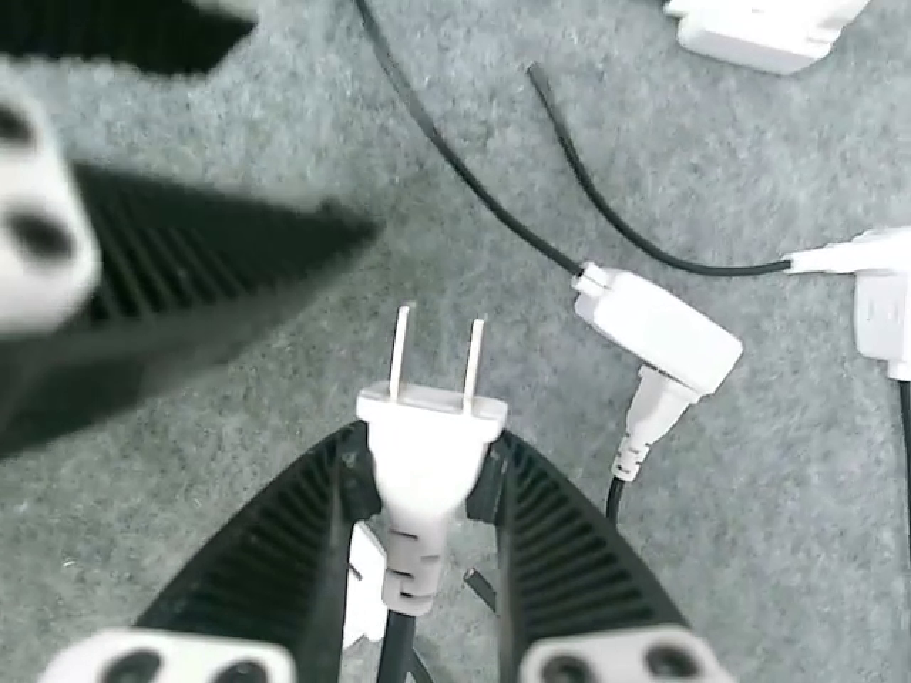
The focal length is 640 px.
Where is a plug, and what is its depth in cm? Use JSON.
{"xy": [432, 434], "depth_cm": 12.1}
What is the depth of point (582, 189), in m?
0.224
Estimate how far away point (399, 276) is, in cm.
21.0
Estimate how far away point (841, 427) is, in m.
0.251
